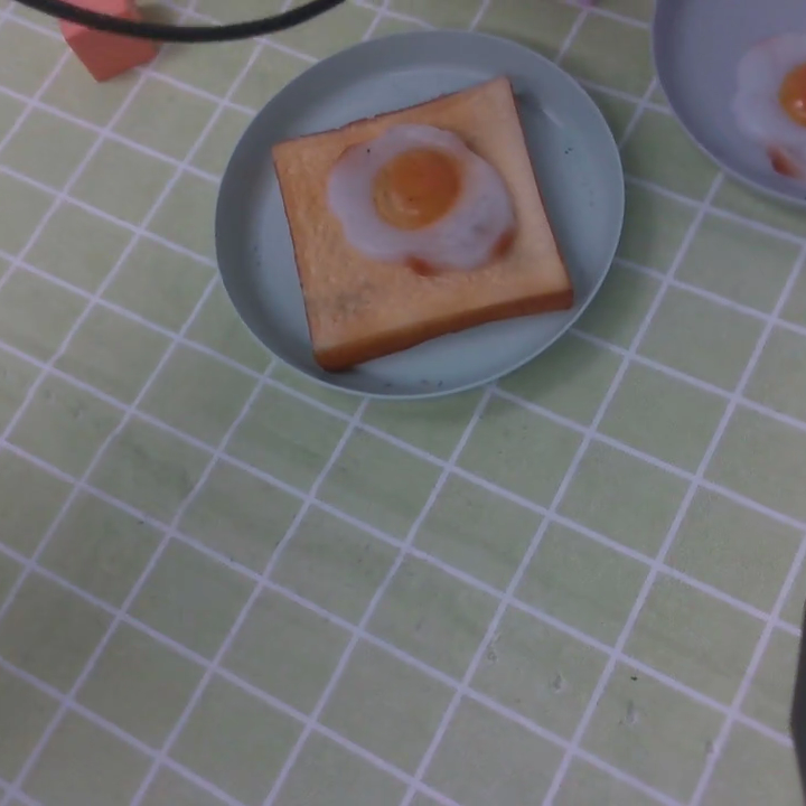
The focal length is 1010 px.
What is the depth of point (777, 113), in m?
0.461
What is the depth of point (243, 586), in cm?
43.0
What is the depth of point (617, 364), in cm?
44.0
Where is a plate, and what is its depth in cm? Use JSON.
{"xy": [406, 68], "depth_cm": 49.7}
